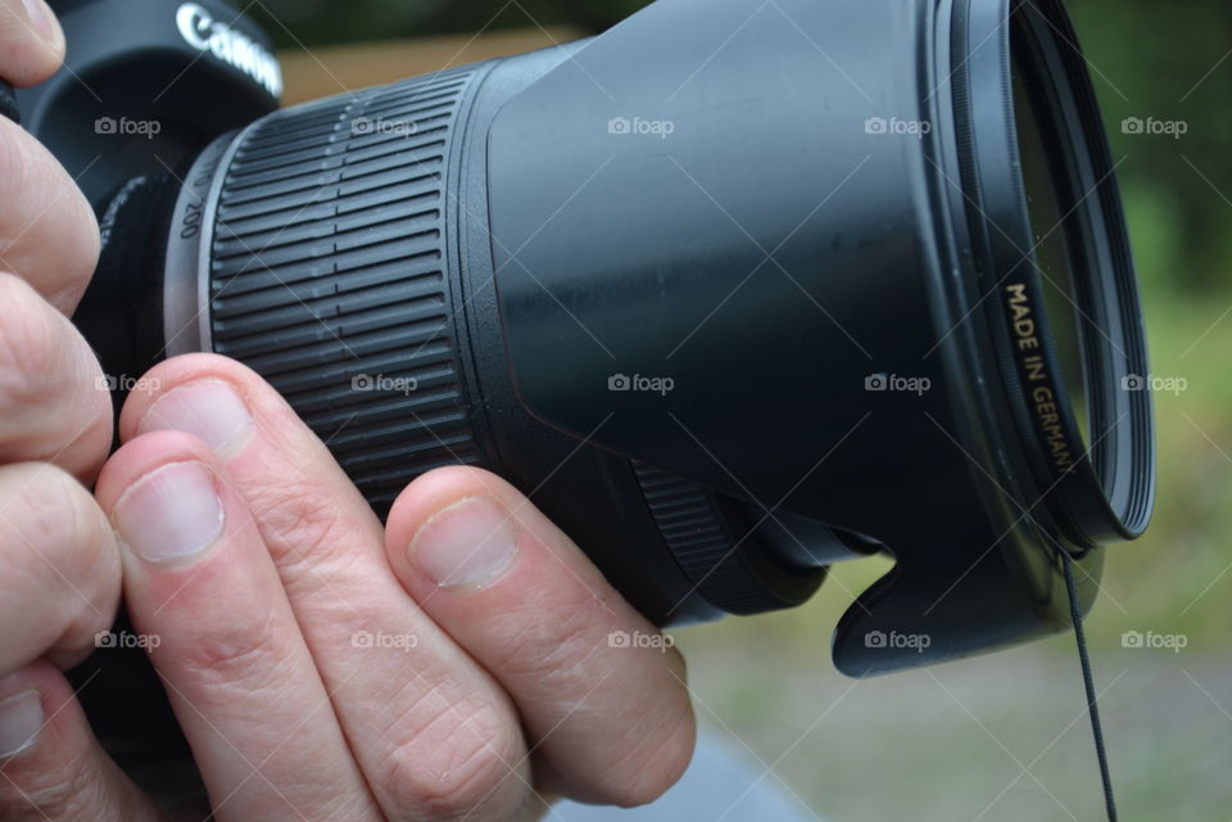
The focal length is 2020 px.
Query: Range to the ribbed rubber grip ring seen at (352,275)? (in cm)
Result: 30.4
